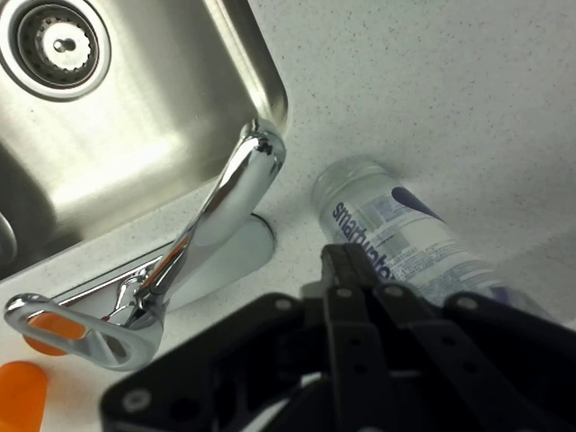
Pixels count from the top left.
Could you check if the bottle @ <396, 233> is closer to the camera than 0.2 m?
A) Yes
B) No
B) No
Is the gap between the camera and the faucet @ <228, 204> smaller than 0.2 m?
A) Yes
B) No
B) No
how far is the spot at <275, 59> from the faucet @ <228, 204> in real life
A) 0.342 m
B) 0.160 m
B) 0.160 m
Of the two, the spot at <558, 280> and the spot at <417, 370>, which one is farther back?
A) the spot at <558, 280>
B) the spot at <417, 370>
A) the spot at <558, 280>
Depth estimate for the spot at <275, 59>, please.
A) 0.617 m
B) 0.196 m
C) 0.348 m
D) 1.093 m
C) 0.348 m
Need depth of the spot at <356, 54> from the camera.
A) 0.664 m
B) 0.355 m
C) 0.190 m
B) 0.355 m
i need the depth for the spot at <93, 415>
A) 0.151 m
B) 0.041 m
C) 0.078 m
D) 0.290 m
C) 0.078 m
